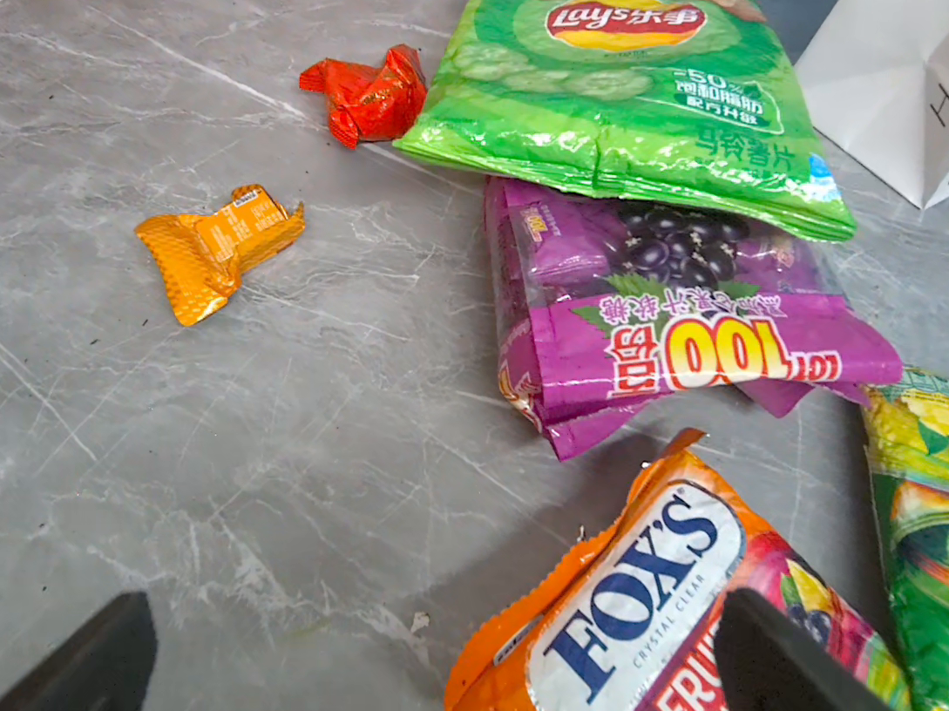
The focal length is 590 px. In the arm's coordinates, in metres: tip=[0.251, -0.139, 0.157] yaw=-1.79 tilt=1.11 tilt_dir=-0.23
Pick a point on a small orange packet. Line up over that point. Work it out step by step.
Small orange packet: at (206, 251)
Where the gripper would land: (430, 702)
Offset right in the image ≈ -0.118 m
Offset up in the image ≈ 0.188 m
Image right, in the arm's axes = (cos(yaw), sin(yaw)) = (cos(-1.79), sin(-1.79)) = (-0.217, -0.976)
Image up, in the arm's axes = (-sin(yaw), cos(yaw)) = (0.976, -0.217)
Move = offset right * image right + offset up * image up = -0.118 * (-0.217, -0.976) + 0.188 * (0.976, -0.217) = (0.209, 0.074) m
Goal = tip + move = (0.251, -0.139) + (0.209, 0.074) = (0.460, -0.065) m
Distance to move = sqrt(0.209^2 + 0.074^2) = 0.222 m
Lined up to begin with (within 0.02 m)? 0.222 >= 0.02, so no
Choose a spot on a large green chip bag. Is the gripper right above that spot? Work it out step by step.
Large green chip bag: at (612, 77)
Where the gripper would land: (430, 702)
Offset right in the image ≈ 0.079 m
Offset up in the image ≈ 0.202 m
Image right, in the arm's axes = (cos(yaw), sin(yaw)) = (cos(-1.79), sin(-1.79)) = (-0.217, -0.976)
Image up, in the arm's axes = (-sin(yaw), cos(yaw)) = (0.976, -0.217)
Move = offset right * image right + offset up * image up = 0.079 * (-0.217, -0.976) + 0.202 * (0.976, -0.217) = (0.180, -0.121) m
Goal = tip + move = (0.251, -0.139) + (0.180, -0.121) = (0.431, -0.260) m
Distance to move = sqrt(0.180^2 + (-0.121)^2) = 0.217 m
Lined up (within 0.02 m)? 0.217 >= 0.02, so no
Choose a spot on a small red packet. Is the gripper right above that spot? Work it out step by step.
Small red packet: at (374, 98)
Where the gripper would land: (430, 702)
Offset right in the image ≈ -0.032 m
Offset up in the image ≈ 0.278 m
Image right, in the arm's axes = (cos(yaw), sin(yaw)) = (cos(-1.79), sin(-1.79)) = (-0.217, -0.976)
Image up, in the arm's axes = (-sin(yaw), cos(yaw)) = (0.976, -0.217)
Move = offset right * image right + offset up * image up = -0.032 * (-0.217, -0.976) + 0.278 * (0.976, -0.217) = (0.278, -0.029) m
Goal = tip + move = (0.251, -0.139) + (0.278, -0.029) = (0.529, -0.168) m
Distance to move = sqrt(0.278^2 + (-0.029)^2) = 0.280 m
Lined up (within 0.02 m)? 0.280 >= 0.02, so no
